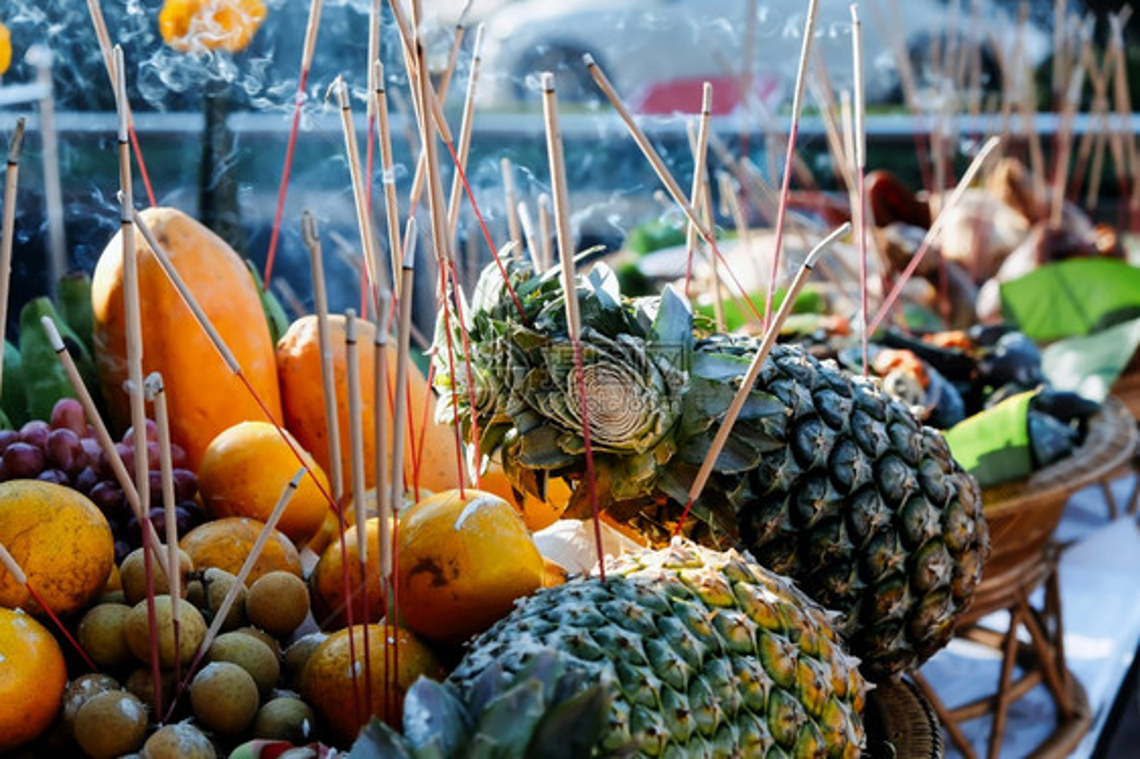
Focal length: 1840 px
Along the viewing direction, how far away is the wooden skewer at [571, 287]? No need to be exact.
about 70 cm
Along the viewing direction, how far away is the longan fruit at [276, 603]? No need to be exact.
about 75 cm
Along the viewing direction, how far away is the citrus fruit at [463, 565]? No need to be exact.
about 75 cm
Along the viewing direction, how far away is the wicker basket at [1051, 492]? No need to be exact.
about 107 cm
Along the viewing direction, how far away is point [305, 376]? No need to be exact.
about 94 cm
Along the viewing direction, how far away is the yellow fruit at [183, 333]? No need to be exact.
about 92 cm
